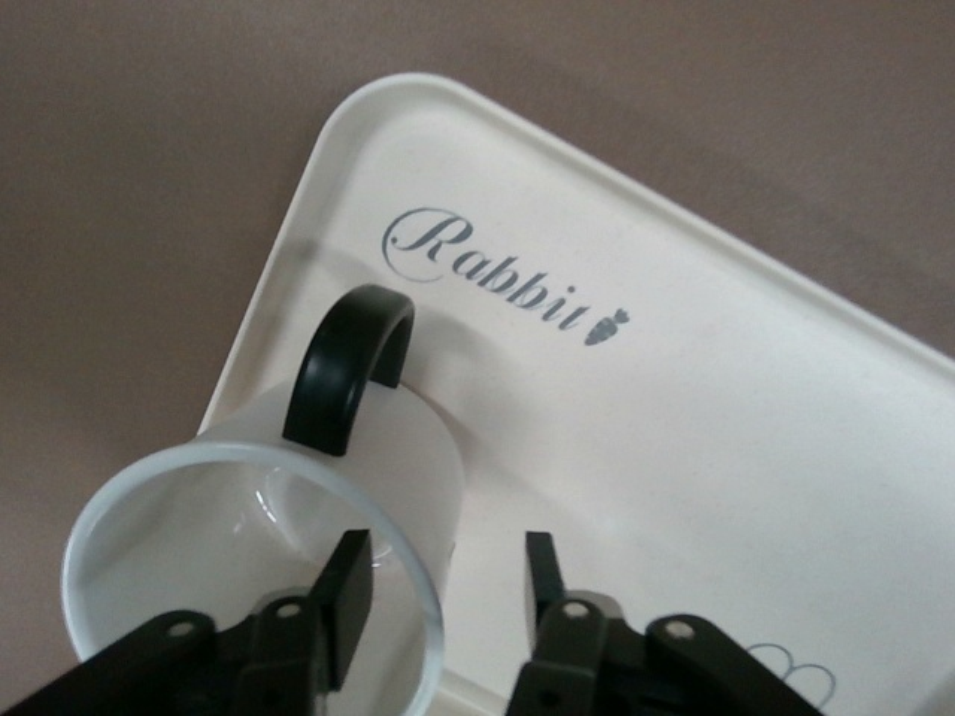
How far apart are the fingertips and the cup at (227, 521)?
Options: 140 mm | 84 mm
84 mm
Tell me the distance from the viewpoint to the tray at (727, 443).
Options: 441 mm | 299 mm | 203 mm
203 mm
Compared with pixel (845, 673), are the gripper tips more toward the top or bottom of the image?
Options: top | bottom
top
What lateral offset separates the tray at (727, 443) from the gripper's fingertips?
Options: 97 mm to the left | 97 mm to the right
97 mm to the right
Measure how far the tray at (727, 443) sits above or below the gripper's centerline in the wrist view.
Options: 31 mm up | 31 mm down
31 mm up
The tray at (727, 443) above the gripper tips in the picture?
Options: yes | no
yes
